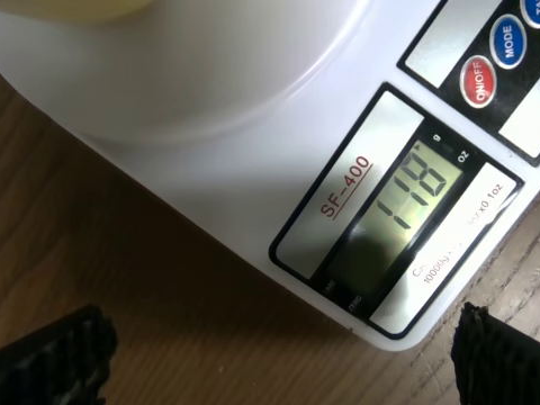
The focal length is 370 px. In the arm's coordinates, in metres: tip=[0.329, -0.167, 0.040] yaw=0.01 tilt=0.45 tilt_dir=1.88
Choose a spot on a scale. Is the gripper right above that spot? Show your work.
Scale: at (353, 129)
Where the gripper would land: (295, 302)
Offset right in the picture ≈ 0.018 m
Offset up in the picture ≈ 0.057 m
Picture right, in the arm's axes = (cos(yaw), sin(yaw)) = (cos(0.01), sin(0.01)) = (1.000, 0.010)
Picture up, in the arm's axes = (-sin(yaw), cos(yaw)) = (-0.010, 1.000)
Move = offset right × picture right + offset up × picture up = 0.018 × (1.000, 0.010) + 0.057 × (-0.010, 1.000) = (0.017, 0.057) m
Goal = tip + move = (0.329, -0.167) + (0.017, 0.057) = (0.346, -0.110) m
Distance to move = √(0.017² + 0.057²) = 0.059 m
Lined up (within 0.02 m)? 0.059 ≥ 0.02, so no
